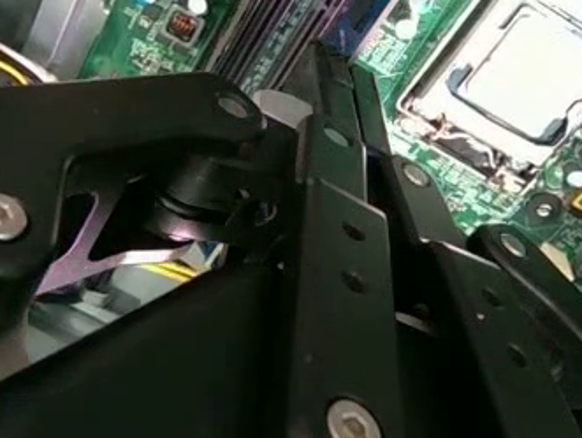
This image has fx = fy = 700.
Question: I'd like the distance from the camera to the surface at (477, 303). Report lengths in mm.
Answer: About 93 mm.

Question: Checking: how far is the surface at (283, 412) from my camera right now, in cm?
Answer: It's about 6.4 cm away.

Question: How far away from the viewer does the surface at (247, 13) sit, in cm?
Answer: About 19.6 cm.

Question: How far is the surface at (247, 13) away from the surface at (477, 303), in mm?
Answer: roughly 131 mm

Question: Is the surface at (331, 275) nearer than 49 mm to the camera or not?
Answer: no

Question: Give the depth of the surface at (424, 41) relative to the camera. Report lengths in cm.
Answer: About 20.6 cm.

